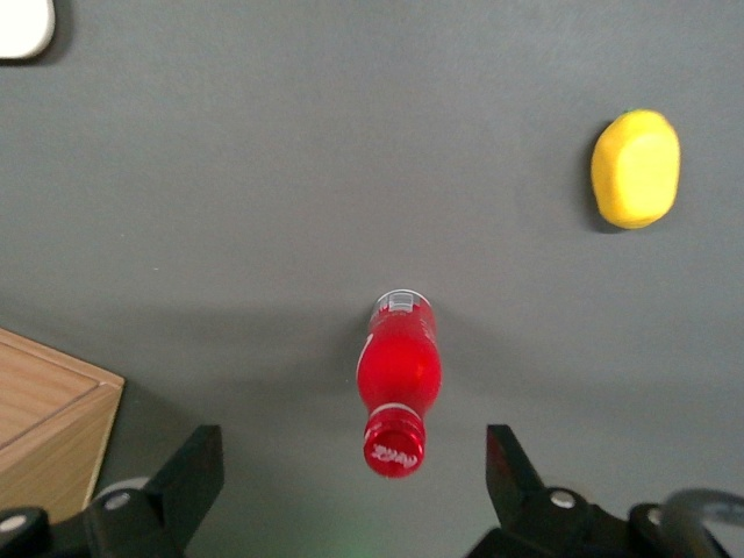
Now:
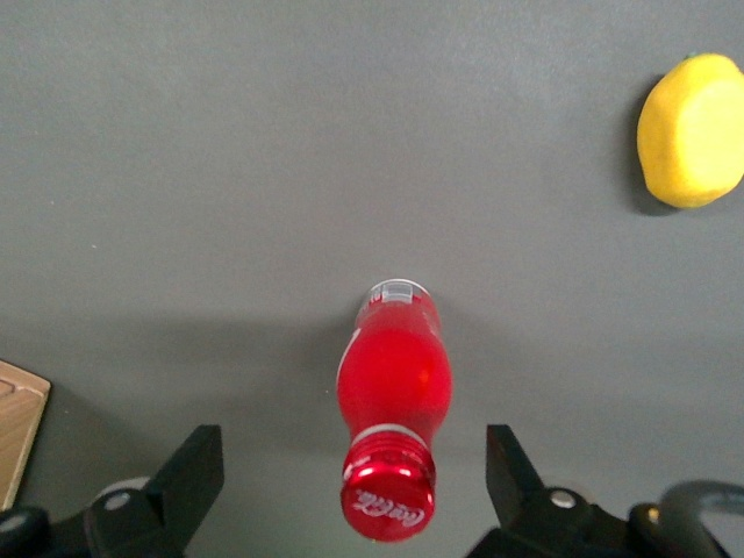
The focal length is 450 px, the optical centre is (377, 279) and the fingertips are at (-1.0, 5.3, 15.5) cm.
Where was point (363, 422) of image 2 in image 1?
[376, 402]
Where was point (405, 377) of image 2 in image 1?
[405, 370]
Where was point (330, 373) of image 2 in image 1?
[350, 367]
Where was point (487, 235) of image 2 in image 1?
[474, 251]
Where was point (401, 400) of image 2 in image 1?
[403, 386]
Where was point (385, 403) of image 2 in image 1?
[391, 389]
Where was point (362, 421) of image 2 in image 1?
[375, 401]
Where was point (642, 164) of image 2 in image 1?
[595, 194]
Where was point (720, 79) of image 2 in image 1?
[648, 132]
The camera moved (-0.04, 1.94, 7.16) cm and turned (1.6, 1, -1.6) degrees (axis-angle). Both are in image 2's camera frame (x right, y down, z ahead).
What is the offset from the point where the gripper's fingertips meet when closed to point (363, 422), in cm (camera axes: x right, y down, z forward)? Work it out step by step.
Same point in image 1: (376, 402)
Lens distortion: small
With the camera's turn undone = (376, 402) rotated by (-1.6, -1, 1.6) degrees = (364, 415)
Shift in y = 415 - 422 = -7 px, too small to triangulate
Depth ≈ 15.7 cm
Right of the camera = (x - centre x) × depth / focal length = (363 - 377) × 15.7 / 450 = -0.5 cm
Down from the camera = (y - centre y) × depth / focal length = (422 - 279) × 15.7 / 450 = 5.0 cm
From the fingertips = (right, down, depth) - fingertips = (-0.5, 5.0, 15.7) - (-1.0, 5.3, 15.5) = (0.5, -0.3, 0.2) cm
Would the fingertips close on that exact spot? yes
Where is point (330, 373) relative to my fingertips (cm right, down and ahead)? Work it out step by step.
Same point in image 1: (350, 367)
Lens distortion: small
With the camera's turn undone = (350, 367) rotated by (-1.6, -1, 1.6) degrees = (339, 379)
Shift in x = 339 - 330 = 9 px, too small to triangulate
Depth ≈ 31.5 cm
Right of the camera = (x - centre x) × depth / focal length = (330 - 377) × 31.5 / 450 = -3.3 cm
Down from the camera = (y - centre y) × depth / focal length = (373 - 279) × 31.5 / 450 = 6.6 cm
From the fingertips = (right, down, depth) - fingertips = (-3.3, 6.6, 31.5) - (-1.0, 5.3, 15.5) = (-2.3, 1.3, 16.0) cm
Would the fingertips close on that exact spot? no
